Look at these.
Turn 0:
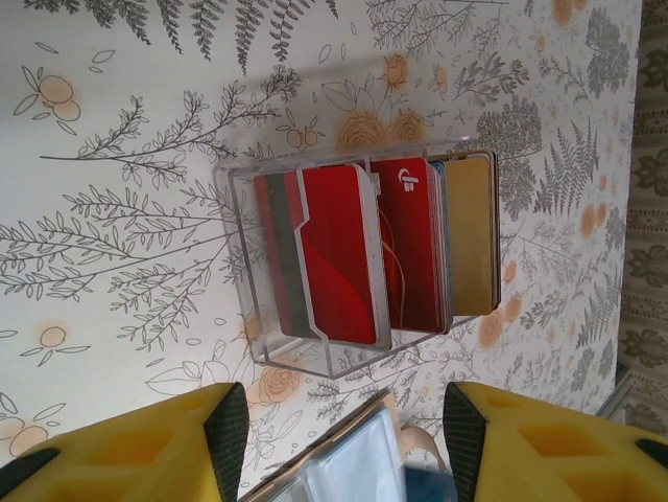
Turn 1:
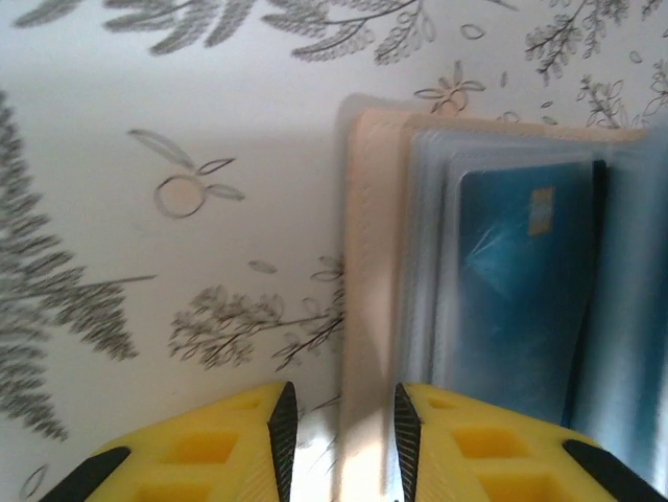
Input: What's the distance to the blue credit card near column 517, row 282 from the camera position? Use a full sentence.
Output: Measured from the camera, the blue credit card near column 517, row 282 is 10.8 centimetres away.
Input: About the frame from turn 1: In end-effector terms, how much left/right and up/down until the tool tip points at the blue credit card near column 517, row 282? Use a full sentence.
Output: In the wrist camera view, aligning the jaws with the blue credit card near column 517, row 282 takes a move of 4.6 centimetres right and 1.7 centimetres up.
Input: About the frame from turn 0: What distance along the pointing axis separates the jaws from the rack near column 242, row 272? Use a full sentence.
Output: Looking down the gripper's axis, the fingertips are behind the rack near column 242, row 272 by 11.3 centimetres.
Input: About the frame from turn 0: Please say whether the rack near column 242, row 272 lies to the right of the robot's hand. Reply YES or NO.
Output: NO.
